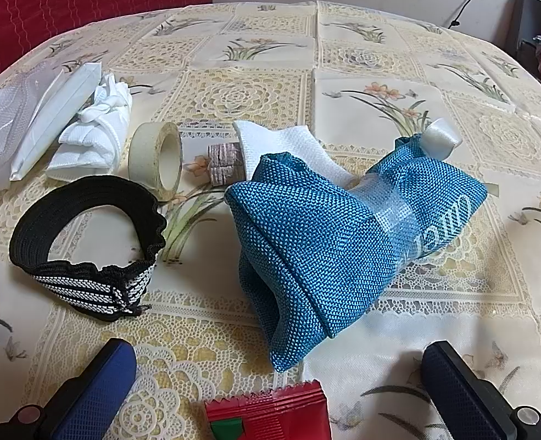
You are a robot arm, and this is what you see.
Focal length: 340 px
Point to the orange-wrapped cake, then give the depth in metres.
not visible

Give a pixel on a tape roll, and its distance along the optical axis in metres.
[156, 158], 0.133 m

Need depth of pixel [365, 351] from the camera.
roughly 0.107 m

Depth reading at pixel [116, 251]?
roughly 0.137 m

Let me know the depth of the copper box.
can't see any copper box

